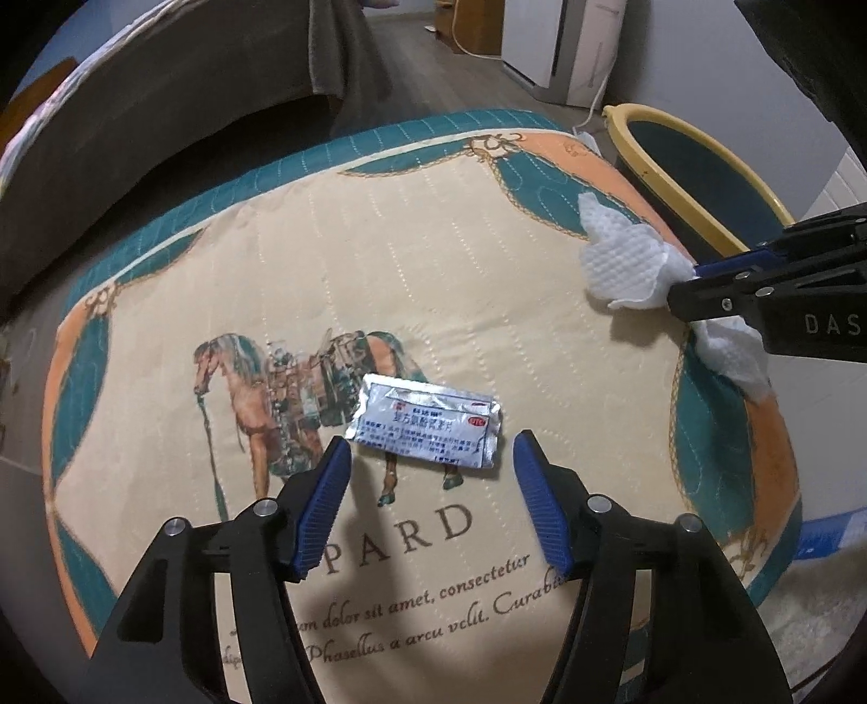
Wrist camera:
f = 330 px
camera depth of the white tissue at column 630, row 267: 129 mm
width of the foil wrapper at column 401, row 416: 29 mm
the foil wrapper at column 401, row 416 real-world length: 54 mm
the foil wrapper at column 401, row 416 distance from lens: 123 mm
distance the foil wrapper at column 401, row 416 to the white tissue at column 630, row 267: 119 mm
